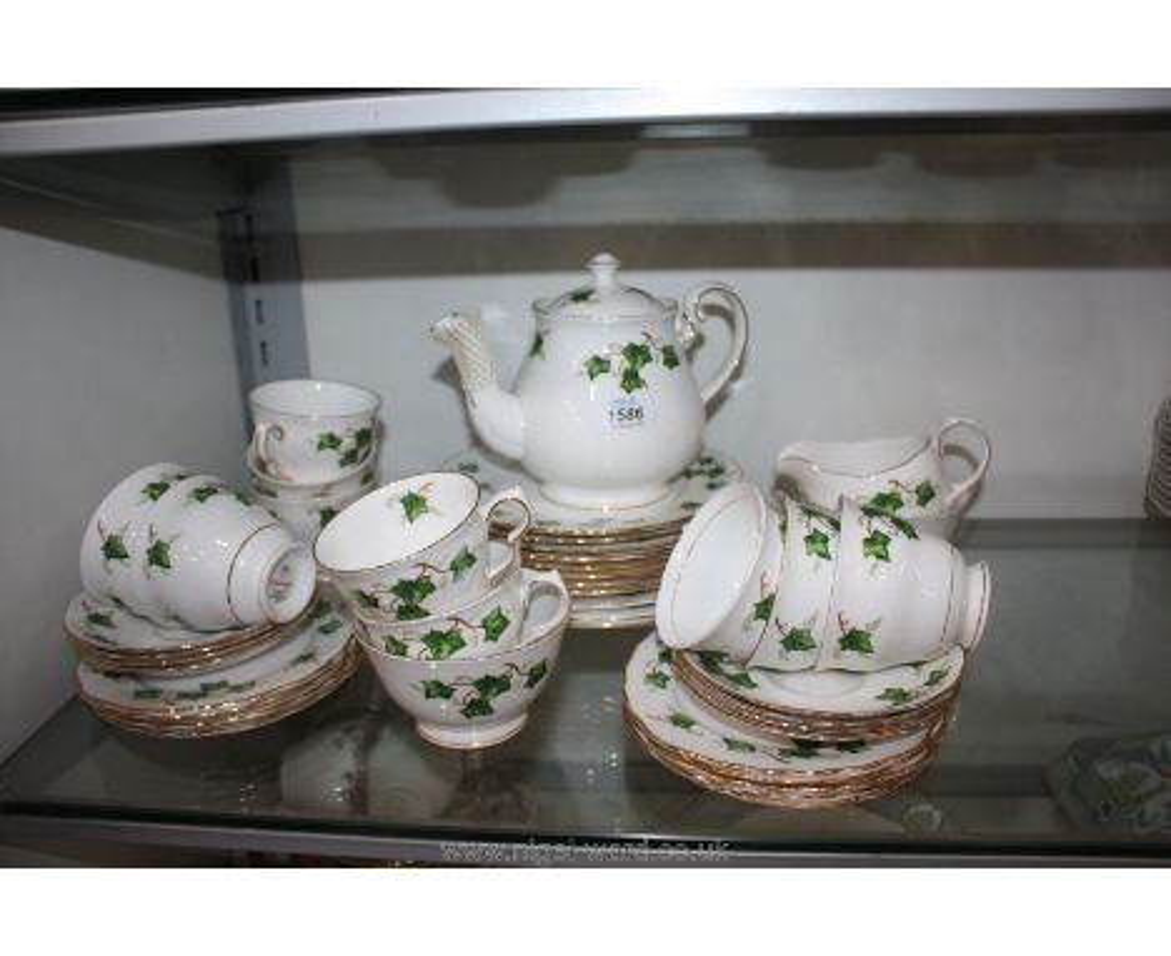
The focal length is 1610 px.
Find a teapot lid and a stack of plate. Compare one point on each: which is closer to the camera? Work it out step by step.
Teapot lid: at (604, 299), depth ≈ 106.3 cm
Stack of plate: at (789, 727), depth ≈ 91.8 cm
Compare the depths: 91.8 < 106.3
Closer to the camera: stack of plate
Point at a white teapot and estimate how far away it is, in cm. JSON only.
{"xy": [599, 389], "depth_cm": 104.8}
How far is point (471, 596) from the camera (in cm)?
95.3
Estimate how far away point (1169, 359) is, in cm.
119.1
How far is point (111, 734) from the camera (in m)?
1.006
